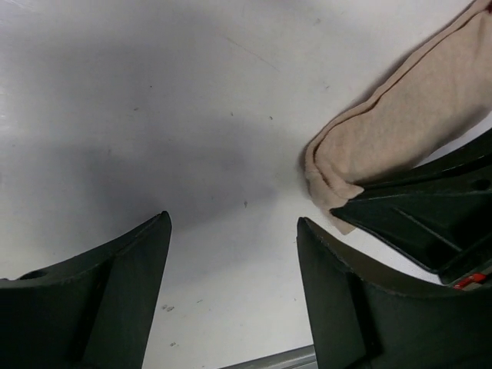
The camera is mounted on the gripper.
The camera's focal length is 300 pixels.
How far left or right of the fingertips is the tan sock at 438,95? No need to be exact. Right: 14 cm
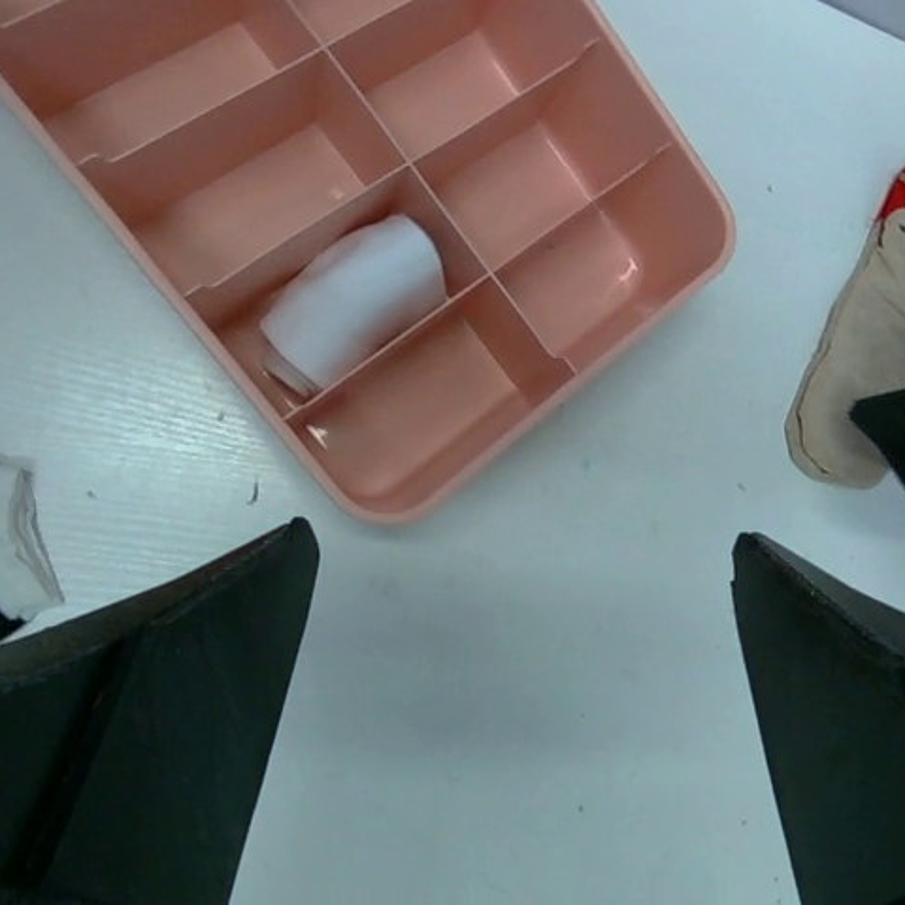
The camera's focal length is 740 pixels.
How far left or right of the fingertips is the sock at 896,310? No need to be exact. Right: 23 cm
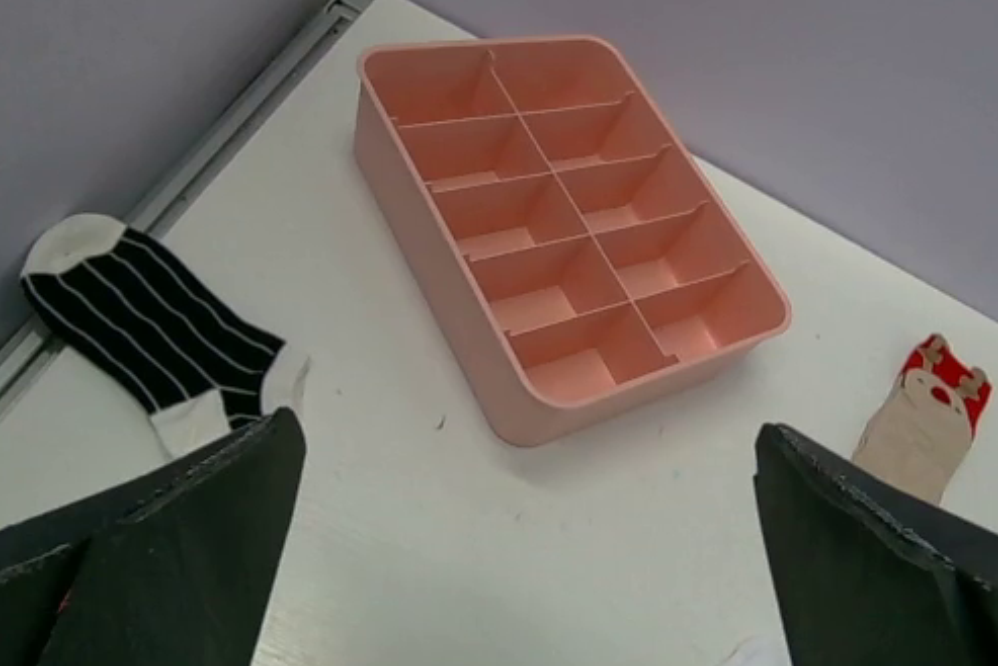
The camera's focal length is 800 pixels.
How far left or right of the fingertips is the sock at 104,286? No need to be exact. Left: 28 cm
